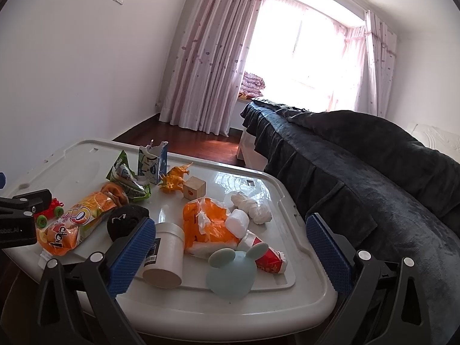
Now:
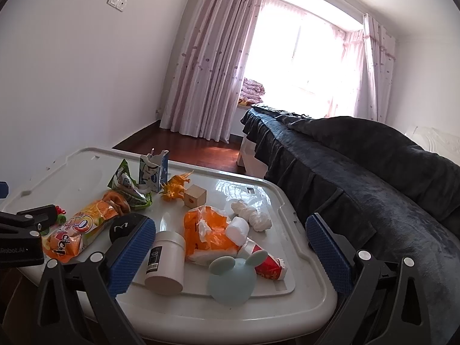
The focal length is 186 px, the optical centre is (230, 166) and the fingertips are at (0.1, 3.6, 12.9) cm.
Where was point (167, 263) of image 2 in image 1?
[166, 255]
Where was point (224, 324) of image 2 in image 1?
[223, 318]
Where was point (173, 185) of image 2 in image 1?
[172, 176]
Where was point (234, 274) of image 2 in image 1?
[234, 267]
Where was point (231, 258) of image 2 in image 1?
[231, 250]
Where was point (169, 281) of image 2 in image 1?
[167, 274]
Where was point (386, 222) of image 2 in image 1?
[387, 216]
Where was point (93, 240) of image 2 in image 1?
[91, 232]
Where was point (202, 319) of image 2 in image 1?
[201, 313]
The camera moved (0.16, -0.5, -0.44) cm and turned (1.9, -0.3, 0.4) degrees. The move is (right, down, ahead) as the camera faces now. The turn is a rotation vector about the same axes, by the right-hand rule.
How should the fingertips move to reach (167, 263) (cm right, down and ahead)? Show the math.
In image 1: (166, 255)
Lens distortion: too large to triangulate
Estimated depth ≈ 18.2 cm
Right of the camera ≈ -7.1 cm
Down from the camera ≈ 10.9 cm
From the fingertips = (right, down, depth) - fingertips = (-7.1, 10.9, 18.2) - (0.1, 3.6, 12.9) = (-7.2, 7.3, 5.3) cm
Between the fingers? no
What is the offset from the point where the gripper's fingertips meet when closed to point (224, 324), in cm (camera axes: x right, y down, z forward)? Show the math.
In image 1: (223, 318)
Lens distortion: too large to triangulate
Estimated depth ≈ 15.8 cm
Right of the camera ≈ -0.7 cm
Down from the camera ≈ 18.3 cm
From the fingertips = (right, down, depth) - fingertips = (-0.7, 18.3, 15.8) - (0.1, 3.6, 12.9) = (-0.8, 14.7, 2.9) cm
Between the fingers? no
